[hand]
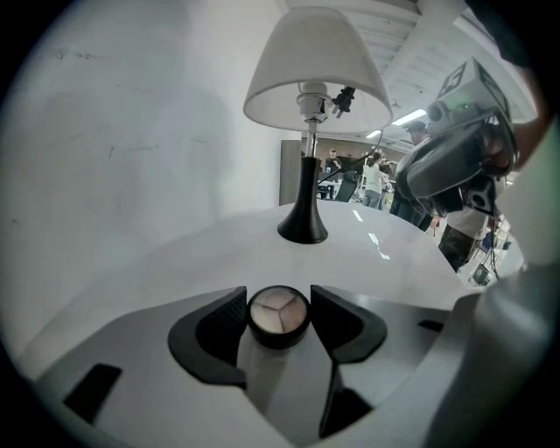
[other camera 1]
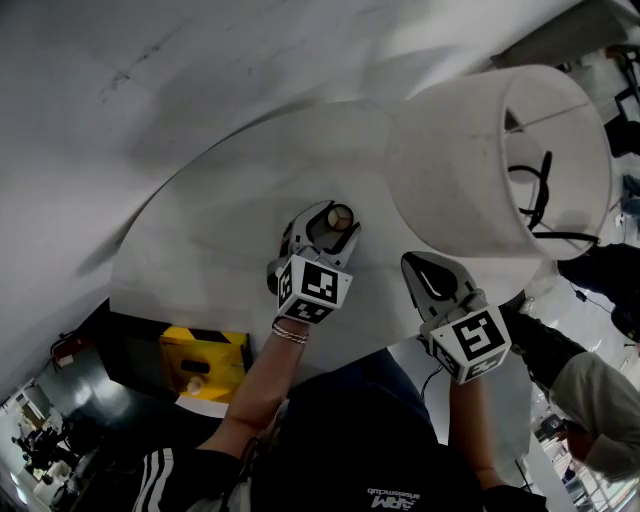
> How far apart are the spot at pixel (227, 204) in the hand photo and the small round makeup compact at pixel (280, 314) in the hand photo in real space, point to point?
36.6 centimetres.
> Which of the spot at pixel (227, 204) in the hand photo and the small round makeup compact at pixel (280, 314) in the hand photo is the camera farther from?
The spot at pixel (227, 204) in the hand photo.
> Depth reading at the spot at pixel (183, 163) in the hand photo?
22.1 centimetres.
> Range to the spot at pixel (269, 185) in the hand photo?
72.9 centimetres.
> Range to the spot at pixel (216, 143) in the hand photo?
29.5 centimetres.
